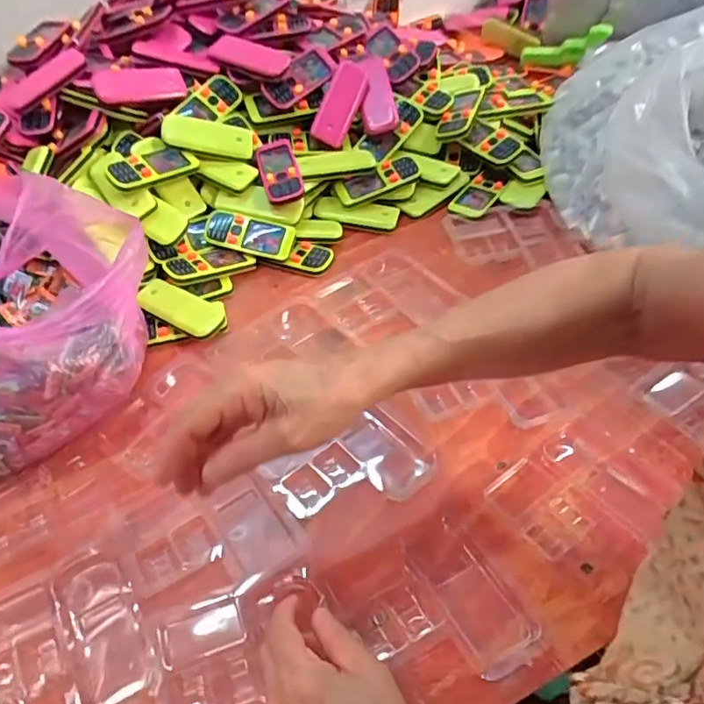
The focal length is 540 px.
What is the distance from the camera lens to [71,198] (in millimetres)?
502

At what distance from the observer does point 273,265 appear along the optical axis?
652mm

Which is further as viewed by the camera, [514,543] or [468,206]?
[468,206]

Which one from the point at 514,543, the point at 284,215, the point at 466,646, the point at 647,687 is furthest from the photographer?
the point at 284,215

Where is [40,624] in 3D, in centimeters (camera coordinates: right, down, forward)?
(-22.8, 19.9, 35.2)

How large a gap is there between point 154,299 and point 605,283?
0.431 meters

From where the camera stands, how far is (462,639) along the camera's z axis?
364mm

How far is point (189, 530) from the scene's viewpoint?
0.415 meters

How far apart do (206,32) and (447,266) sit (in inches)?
18.09

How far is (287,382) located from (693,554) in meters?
0.235

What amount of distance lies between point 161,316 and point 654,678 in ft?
1.662

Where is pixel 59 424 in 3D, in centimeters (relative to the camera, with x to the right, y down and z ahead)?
(-25.8, 6.4, 44.6)

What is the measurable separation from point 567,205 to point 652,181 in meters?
0.119

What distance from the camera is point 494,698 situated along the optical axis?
0.342m

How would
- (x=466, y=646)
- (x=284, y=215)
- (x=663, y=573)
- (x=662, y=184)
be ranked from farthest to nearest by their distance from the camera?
(x=284, y=215)
(x=662, y=184)
(x=466, y=646)
(x=663, y=573)

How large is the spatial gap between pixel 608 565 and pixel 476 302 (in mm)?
224

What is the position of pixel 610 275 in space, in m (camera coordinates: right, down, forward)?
(0.157, -0.043, 0.362)

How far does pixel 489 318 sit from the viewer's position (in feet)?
1.144

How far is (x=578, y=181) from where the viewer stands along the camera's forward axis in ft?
2.313

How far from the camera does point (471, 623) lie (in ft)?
1.222

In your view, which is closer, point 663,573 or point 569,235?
point 663,573

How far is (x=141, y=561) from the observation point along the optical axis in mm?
395
